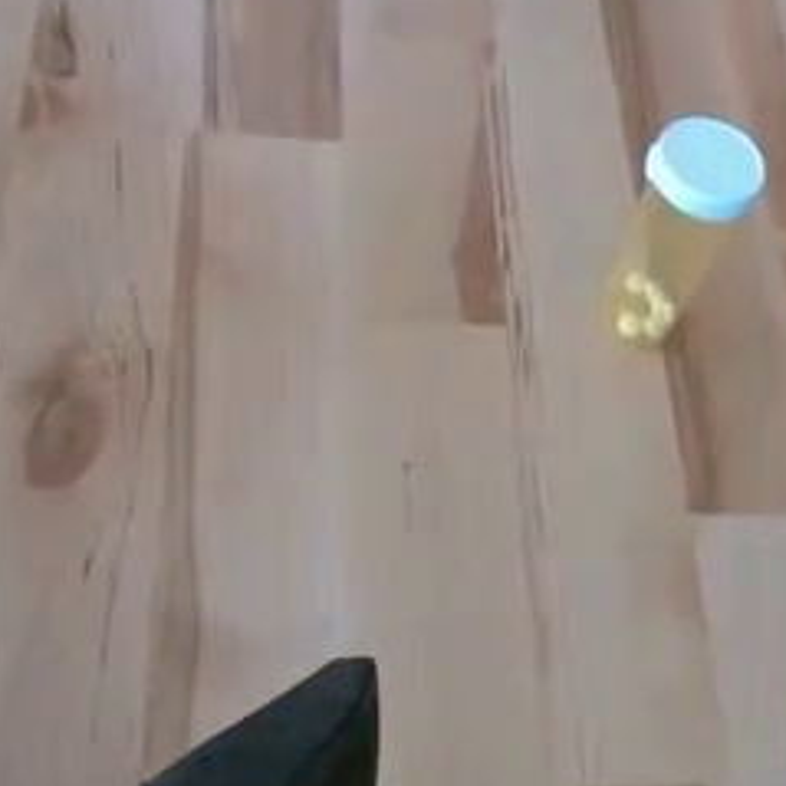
[INFO] estimated width of the yellowish bottle located at <692, 205>: 0.023 m
